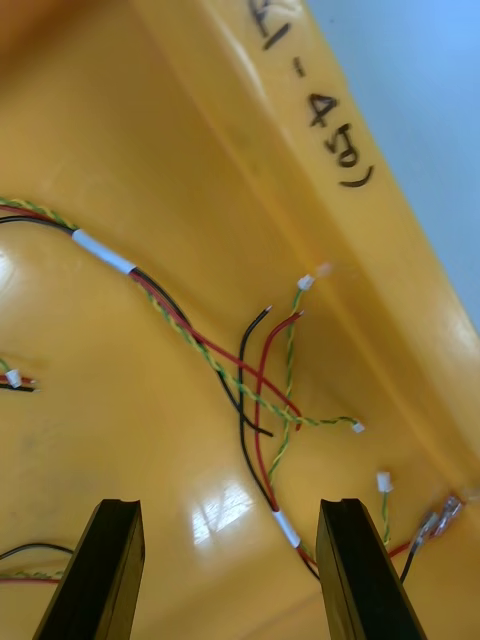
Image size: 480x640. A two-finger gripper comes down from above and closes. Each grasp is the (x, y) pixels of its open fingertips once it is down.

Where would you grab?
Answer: [[183, 373], [236, 313]]

